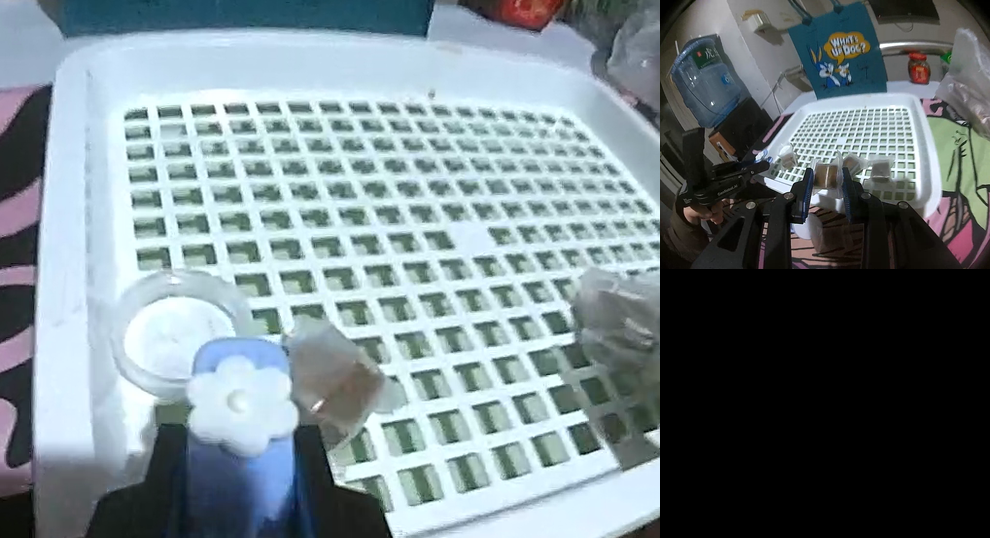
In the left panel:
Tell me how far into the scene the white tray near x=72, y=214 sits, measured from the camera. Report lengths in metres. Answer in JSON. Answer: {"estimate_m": 0.171}
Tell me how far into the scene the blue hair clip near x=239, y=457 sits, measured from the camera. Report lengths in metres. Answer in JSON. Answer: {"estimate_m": 0.104}
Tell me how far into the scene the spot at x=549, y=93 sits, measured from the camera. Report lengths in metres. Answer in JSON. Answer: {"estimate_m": 0.344}
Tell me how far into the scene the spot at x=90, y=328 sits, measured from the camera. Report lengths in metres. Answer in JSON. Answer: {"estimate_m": 0.147}
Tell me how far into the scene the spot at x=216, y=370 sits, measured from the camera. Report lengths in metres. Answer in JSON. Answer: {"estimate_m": 0.116}
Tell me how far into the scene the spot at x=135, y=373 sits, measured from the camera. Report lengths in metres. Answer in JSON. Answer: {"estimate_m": 0.163}
